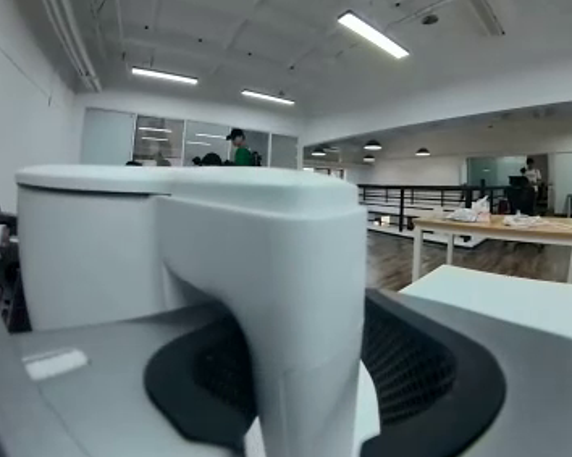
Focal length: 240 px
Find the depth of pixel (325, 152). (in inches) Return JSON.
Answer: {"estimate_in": 219.9}
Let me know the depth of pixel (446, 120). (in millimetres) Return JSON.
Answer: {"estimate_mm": 3083}
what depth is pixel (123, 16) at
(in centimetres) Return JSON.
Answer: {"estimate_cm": 277.8}
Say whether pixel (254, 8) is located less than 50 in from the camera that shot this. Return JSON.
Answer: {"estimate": false}
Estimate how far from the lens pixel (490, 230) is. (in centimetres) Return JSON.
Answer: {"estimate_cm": 109.9}
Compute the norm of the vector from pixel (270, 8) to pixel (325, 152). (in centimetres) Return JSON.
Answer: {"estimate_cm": 346.3}
